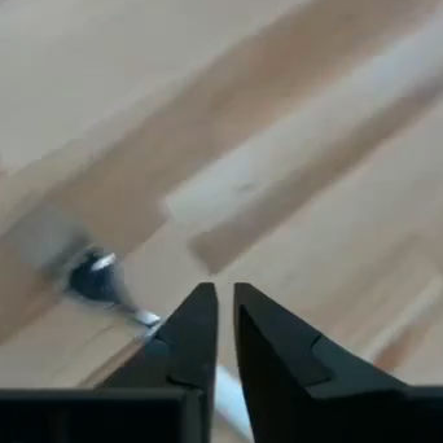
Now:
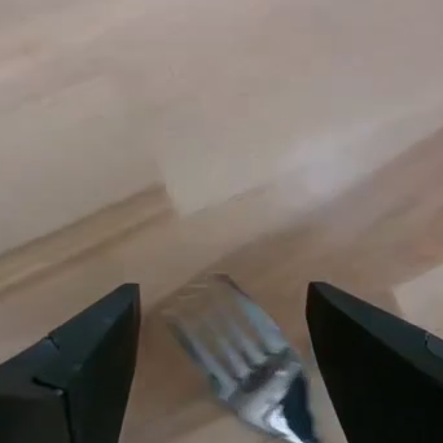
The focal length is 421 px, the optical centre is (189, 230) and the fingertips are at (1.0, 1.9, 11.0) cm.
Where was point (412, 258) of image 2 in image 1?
[167, 178]
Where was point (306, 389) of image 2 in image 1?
[118, 272]
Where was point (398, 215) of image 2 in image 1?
[152, 154]
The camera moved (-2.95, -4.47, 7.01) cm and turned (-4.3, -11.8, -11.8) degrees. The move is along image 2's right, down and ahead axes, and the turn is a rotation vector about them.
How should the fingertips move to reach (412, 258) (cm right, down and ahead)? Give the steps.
Match in image 1: (167, 178)
Lens distortion: small
With the camera's turn undone = (167, 178) rotated by (4.3, 11.8, 11.8) degrees = (269, 150)
Parallax in x = 269 - 412 = -143 px
Pixels from centre = 269 - 189 = 80 px
Depth = (focal length * move right - pixels from centre * move ahead) / parallax = (421 * (-2.95) - 80 * 7.01) / (-143) = (-1241.95 - 560.8) / (-143) = -1802.75 / (-143) = 12.6 cm
Right of the camera = (x - centre x) * depth / focal length = (412 - 189) * 12.6 / 421 = 6.7 cm
Down from the camera = (y - centre y) * depth / focal length = (258 - 230) * 12.6 / 421 = 0.8 cm
Offset = (right, down, depth) - fingertips = (6.7, 0.8, 12.6) - (1.0, 1.9, 11.0) = (5.7, -1.1, 1.6) cm
If I closed now, would that point be between the fingertips? no
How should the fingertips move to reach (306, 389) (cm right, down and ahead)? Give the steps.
Match in image 1: (118, 272)
Lens distortion: small
With the camera's turn undone = (118, 272) rotated by (4.3, 11.8, 11.8) degrees = (201, 234)
Parallax in y = 234 - 389 = -155 px
Pixels from centre = 234 - 230 = 4 px
Depth = (focal length * move down - pixels from centre * move ahead) / parallax = (421 * (-4.47) - 4 * 7.01) / (-155) = (-1881.87 - 28.04) / (-155) = -1909.91 / (-155) = 12.3 cm
Right of the camera = (x - centre x) * depth / focal length = (306 - 189) * 12.3 / 421 = 3.4 cm
Down from the camera = (y - centre y) * depth / focal length = (389 - 230) * 12.3 / 421 = 4.6 cm
Offset = (right, down, depth) - fingertips = (3.4, 4.6, 12.3) - (1.0, 1.9, 11.0) = (2.4, 2.7, 1.3) cm
If I closed now, would that point be between the fingertips? no
